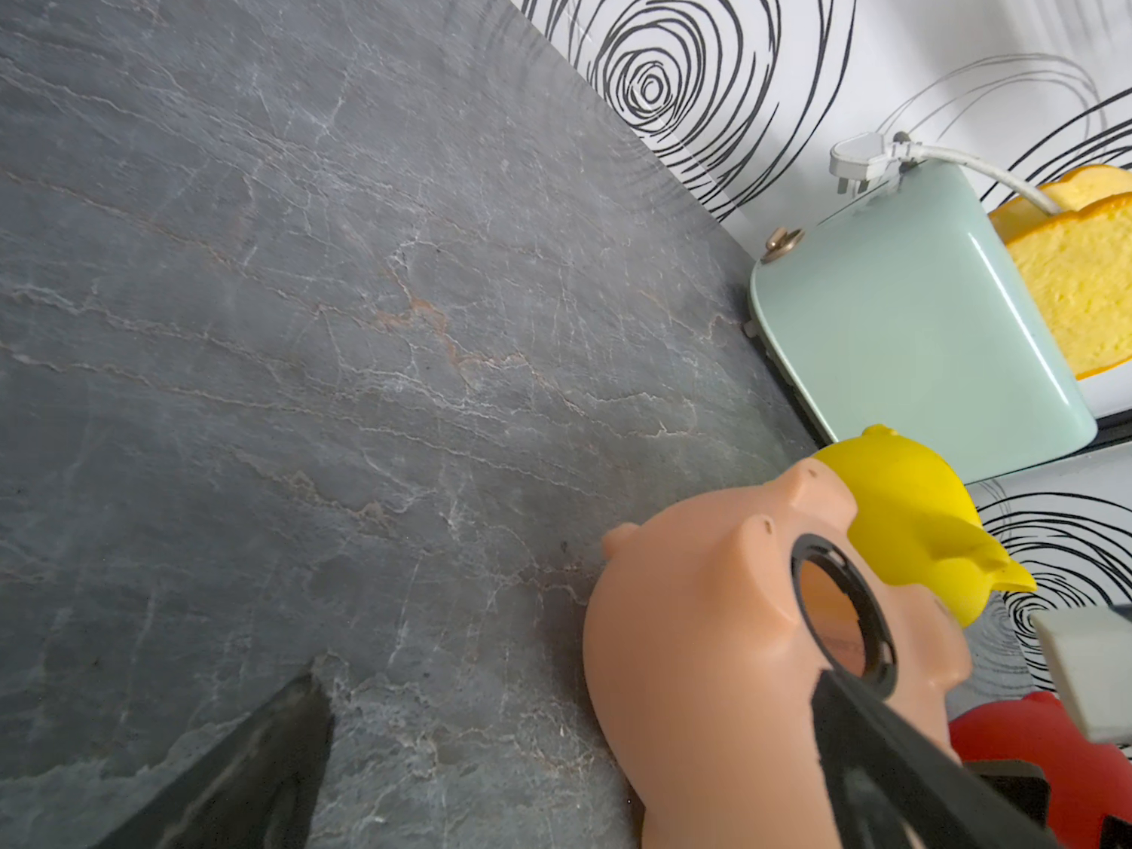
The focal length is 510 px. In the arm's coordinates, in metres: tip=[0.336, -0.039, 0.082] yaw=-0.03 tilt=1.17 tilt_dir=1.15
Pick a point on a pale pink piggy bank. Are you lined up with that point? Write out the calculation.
Pale pink piggy bank: pixel (741, 599)
Where the gripper would land if it went straight down: (386, 703)
Offset right in the picture ≈ 0.054 m
Offset up in the picture ≈ 0.021 m
Picture right, in the arm's axes = (cos(yaw), sin(yaw)) = (cos(-0.03), sin(-0.03)) = (1.000, -0.030)
Picture up, in the arm's axes = (-sin(yaw), cos(yaw)) = (0.030, 1.000)
Move = offset right × picture right + offset up × picture up = 0.054 × (1.000, -0.030) + 0.021 × (0.030, 1.000) = (0.055, 0.019) m
Goal = tip + move = (0.336, -0.039) + (0.055, 0.019) = (0.391, -0.020) m
Distance to move = √(0.055² + 0.019²) = 0.058 m
Lined up (within 0.02 m)? 0.058 ≥ 0.02, so no
